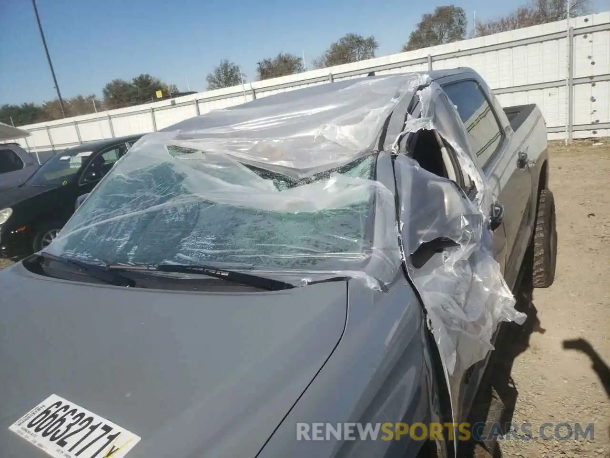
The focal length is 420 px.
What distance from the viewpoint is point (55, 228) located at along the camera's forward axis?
606 cm

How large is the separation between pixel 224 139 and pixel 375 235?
40.6 inches

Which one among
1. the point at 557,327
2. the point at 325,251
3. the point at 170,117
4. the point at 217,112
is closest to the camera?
the point at 325,251

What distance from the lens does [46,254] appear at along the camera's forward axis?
205cm

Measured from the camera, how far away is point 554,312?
305cm

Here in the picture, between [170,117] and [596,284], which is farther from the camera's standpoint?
[170,117]

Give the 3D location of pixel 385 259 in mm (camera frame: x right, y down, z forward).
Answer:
(260, 99, 1373)

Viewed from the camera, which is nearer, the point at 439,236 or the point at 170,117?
the point at 439,236

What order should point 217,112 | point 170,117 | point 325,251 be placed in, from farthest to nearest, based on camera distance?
point 170,117 > point 217,112 > point 325,251

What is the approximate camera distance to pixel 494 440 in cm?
172

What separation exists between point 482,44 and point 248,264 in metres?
9.65

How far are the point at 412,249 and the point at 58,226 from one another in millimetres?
6055

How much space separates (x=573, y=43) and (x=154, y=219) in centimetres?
940

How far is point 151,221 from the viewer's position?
6.20 ft

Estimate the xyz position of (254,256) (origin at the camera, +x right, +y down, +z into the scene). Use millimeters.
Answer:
(-184, 99, 1539)

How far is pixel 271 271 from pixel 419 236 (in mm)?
538

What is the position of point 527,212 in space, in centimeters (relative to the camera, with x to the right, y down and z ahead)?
(153, -12, 293)

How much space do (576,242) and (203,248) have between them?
3858 millimetres

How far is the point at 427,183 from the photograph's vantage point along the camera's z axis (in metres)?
1.62

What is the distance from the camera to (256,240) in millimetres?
1603

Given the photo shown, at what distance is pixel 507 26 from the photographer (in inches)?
858

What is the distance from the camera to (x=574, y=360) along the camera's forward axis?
254 centimetres

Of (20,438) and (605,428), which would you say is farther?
(605,428)
